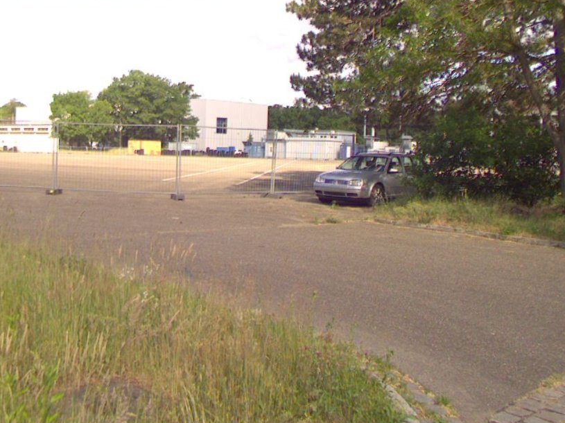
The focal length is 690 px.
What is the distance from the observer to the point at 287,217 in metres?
15.6

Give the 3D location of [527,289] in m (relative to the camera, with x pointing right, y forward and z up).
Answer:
(2.63, 8.44, -0.81)

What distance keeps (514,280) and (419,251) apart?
1974mm

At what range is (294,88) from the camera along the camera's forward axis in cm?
2364

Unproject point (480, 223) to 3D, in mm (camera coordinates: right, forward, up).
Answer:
(3757, 14618, -187)

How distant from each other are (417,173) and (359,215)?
2.42 meters

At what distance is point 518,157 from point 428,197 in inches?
85.8

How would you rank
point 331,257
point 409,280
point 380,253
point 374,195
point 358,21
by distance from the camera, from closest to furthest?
point 409,280 → point 331,257 → point 380,253 → point 374,195 → point 358,21

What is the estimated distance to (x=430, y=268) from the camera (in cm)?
936

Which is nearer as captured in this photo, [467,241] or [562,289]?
[562,289]

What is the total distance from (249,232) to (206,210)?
3785mm

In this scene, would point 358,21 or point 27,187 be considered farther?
point 358,21

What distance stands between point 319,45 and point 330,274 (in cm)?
1899

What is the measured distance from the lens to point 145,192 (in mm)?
20103

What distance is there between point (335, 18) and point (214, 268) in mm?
15813

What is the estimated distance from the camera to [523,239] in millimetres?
13772

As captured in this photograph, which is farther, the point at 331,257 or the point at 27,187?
the point at 27,187

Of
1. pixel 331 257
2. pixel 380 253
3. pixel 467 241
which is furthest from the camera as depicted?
pixel 467 241

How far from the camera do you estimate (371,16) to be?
2265cm

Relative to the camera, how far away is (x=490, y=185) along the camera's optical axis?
1879cm

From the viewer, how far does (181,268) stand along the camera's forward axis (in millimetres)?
8394

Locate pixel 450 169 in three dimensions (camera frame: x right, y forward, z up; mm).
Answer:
(4113, 18678, 1043)

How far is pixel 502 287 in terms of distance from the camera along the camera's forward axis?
333 inches
